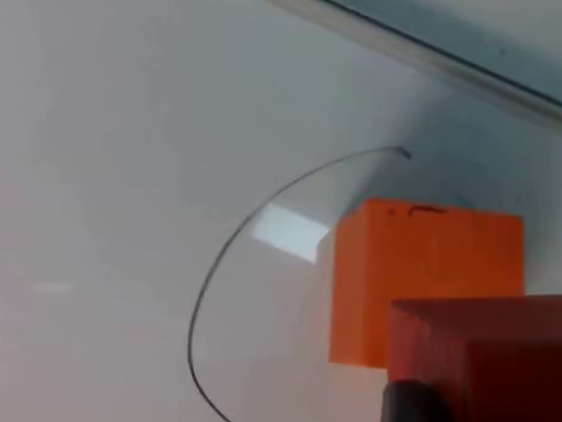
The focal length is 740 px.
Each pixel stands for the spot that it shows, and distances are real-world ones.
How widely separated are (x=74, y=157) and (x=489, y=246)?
0.147m

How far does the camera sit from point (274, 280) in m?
0.265

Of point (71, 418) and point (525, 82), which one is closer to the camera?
point (71, 418)

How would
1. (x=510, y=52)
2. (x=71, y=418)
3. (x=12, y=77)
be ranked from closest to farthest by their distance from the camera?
(x=71, y=418) < (x=12, y=77) < (x=510, y=52)

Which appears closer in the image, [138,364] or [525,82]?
[138,364]

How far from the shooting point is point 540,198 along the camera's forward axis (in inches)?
11.04

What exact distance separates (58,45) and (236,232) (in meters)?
0.094

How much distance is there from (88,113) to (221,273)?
7.5 centimetres

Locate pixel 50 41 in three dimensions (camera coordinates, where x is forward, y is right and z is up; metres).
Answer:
(0.275, -0.083, 0.061)

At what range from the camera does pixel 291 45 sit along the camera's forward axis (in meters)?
0.283

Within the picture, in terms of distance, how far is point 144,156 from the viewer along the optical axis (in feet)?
0.884

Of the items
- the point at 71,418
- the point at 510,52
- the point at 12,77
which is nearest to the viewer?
the point at 71,418

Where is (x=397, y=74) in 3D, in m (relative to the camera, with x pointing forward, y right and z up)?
(0.285, 0.045, 0.053)

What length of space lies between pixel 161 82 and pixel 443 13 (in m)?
0.115

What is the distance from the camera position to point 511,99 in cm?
28.8

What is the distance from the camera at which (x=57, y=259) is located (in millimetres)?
260

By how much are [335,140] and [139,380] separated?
0.111 m

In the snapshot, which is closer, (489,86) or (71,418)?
(71,418)

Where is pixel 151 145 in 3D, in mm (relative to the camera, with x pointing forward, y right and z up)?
(271, -47, 24)

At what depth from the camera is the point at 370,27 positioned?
0.288m

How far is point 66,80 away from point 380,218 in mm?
130

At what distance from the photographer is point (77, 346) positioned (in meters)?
0.255

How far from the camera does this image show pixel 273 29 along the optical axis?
283 mm
